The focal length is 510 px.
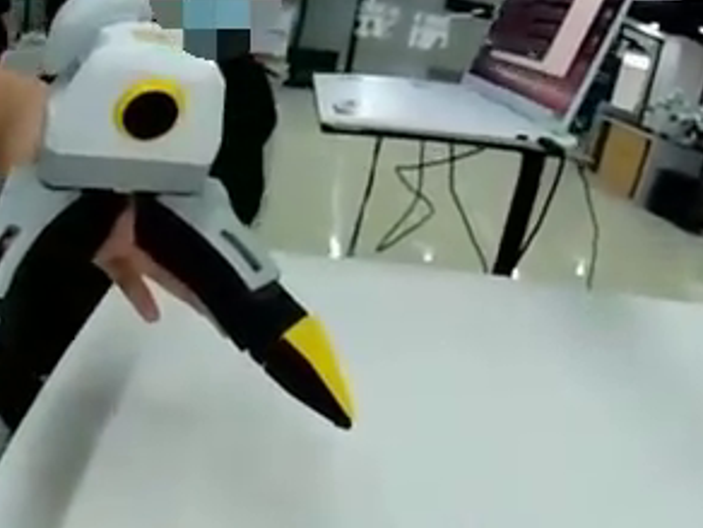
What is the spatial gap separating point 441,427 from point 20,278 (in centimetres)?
24.6

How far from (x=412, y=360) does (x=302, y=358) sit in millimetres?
173

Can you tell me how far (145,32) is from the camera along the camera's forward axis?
178mm

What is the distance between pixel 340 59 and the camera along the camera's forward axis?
17.610 ft

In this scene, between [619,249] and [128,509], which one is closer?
[128,509]

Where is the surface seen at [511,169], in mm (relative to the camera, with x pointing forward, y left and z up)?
(4086, -1314, 811)

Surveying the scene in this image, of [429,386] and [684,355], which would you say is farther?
[684,355]

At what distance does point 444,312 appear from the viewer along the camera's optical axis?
1.430 feet

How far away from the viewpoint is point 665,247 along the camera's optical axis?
3598mm

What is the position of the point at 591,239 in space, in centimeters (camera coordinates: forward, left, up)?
(336.4, -169.2, 20.9)

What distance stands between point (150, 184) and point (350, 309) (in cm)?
24.0

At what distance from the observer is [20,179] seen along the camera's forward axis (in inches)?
7.11

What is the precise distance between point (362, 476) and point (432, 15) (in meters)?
5.740

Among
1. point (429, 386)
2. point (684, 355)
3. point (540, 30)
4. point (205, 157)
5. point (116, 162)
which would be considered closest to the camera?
point (116, 162)

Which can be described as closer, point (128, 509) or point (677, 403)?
point (128, 509)

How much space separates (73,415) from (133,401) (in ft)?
0.132

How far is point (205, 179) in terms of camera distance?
223mm

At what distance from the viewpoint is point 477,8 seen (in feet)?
16.773

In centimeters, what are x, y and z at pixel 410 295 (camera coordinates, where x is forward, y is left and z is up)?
(45.7, -5.3, -2.8)

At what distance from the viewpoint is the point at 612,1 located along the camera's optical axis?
1.429 feet

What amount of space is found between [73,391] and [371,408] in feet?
0.636

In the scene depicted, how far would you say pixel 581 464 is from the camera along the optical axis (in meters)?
0.277

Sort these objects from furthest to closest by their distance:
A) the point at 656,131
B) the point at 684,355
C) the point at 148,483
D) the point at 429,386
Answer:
the point at 656,131
the point at 684,355
the point at 429,386
the point at 148,483
